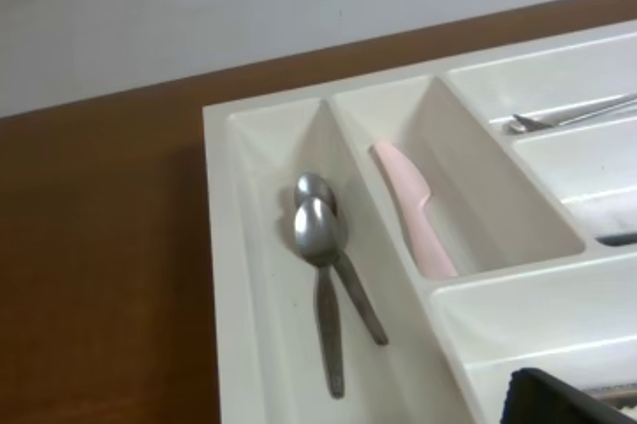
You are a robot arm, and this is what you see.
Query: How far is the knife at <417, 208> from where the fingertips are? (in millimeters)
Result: Close to 300 mm.
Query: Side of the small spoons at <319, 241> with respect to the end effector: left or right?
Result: Right.
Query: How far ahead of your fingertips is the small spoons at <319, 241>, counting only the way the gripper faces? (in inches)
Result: 9.0 in from the fingertips.
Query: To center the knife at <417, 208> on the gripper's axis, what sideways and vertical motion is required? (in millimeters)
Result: The in-plane displacement from the gripper axis to the knife at <417, 208> amounts to 116 mm to the right and 95 mm down.
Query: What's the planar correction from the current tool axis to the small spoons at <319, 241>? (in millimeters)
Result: Move the gripper 49 mm to the right and 103 mm down.
